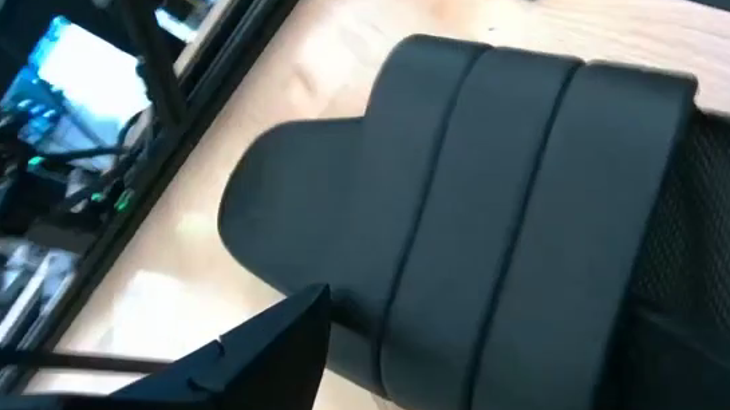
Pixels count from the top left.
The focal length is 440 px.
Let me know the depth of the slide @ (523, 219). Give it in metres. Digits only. 0.087
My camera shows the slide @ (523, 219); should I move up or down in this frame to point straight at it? up
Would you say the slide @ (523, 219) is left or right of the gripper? right
